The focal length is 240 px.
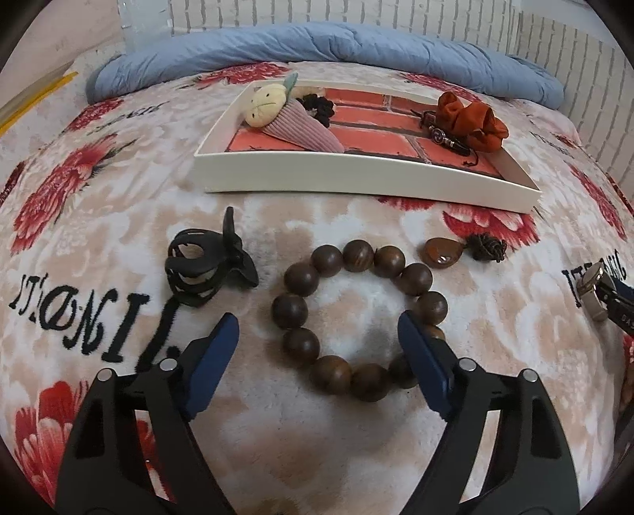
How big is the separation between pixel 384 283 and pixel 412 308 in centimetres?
2.3

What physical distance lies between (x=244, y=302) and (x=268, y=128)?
0.18 m

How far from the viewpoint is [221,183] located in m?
0.17

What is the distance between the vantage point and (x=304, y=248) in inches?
6.11

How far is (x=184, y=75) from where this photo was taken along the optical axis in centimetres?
54.0

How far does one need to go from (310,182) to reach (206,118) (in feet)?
0.76

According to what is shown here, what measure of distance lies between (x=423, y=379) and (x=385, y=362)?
37mm

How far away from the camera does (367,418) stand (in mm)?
94

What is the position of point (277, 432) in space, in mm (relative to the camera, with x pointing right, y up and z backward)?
(-17, -80, -87)

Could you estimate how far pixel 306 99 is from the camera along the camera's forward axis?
0.795 ft

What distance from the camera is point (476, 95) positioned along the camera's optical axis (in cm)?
55.1

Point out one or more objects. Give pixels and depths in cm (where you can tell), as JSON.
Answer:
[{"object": "rust scrunchie", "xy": [472, 117], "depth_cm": 20.6}, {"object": "plush clip", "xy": [277, 115], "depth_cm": 22.0}, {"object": "wooden bead bracelet", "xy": [357, 317]}, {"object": "white tray", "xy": [357, 180], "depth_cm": 17.1}]

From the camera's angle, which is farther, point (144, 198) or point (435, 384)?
point (144, 198)

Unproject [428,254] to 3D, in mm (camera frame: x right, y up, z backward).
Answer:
(74, -2, -150)

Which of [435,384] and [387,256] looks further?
[387,256]

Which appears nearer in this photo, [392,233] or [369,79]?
[392,233]

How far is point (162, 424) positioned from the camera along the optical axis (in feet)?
0.14

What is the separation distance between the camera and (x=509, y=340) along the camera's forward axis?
114 mm
